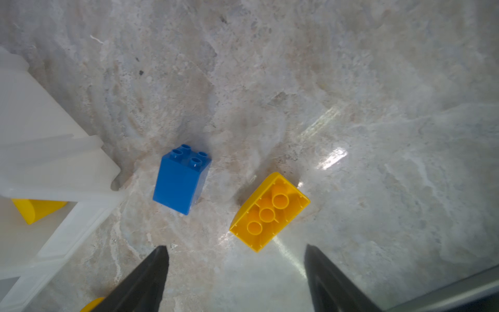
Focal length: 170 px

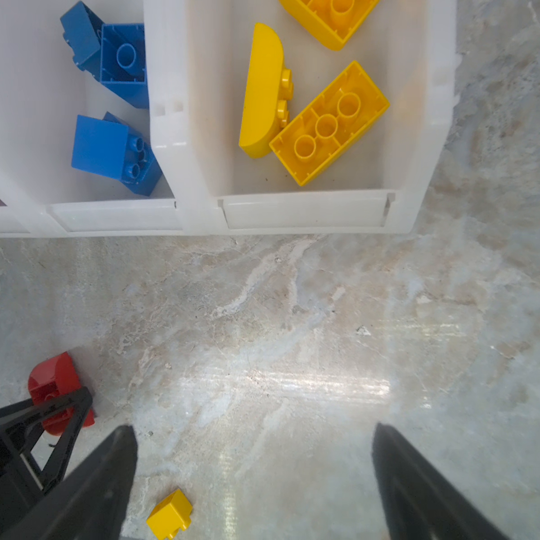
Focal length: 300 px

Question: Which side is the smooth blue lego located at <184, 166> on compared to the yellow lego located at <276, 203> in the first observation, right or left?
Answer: left

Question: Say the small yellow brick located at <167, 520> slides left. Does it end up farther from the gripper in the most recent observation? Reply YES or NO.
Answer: YES.

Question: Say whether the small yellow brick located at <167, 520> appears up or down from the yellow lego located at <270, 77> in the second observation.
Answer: down

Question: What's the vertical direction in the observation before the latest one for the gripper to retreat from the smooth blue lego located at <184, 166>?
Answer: down

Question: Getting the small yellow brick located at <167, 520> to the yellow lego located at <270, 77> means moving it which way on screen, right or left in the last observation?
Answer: right

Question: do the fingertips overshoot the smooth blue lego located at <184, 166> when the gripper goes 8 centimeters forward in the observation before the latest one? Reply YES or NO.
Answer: YES.

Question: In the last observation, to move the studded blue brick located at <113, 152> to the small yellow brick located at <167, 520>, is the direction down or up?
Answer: down

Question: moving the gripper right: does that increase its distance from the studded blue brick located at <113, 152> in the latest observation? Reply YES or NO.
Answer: YES.

